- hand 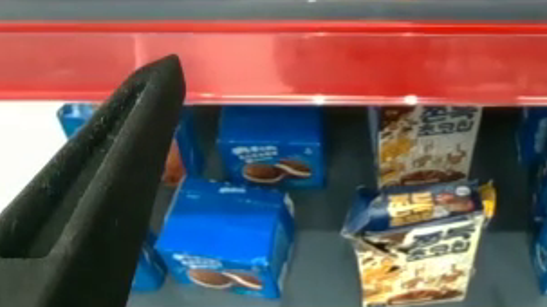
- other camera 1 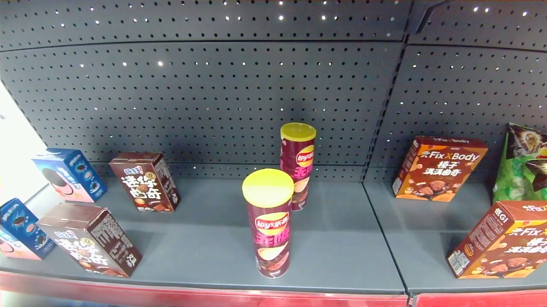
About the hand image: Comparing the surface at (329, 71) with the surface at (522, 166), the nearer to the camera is the surface at (329, 71).
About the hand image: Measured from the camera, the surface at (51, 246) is 4in away.
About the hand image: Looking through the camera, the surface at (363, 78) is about 10in away.
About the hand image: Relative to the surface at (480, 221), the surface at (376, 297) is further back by 4in.
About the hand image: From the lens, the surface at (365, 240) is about 19in away.
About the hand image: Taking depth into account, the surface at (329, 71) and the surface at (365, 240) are 10in apart.
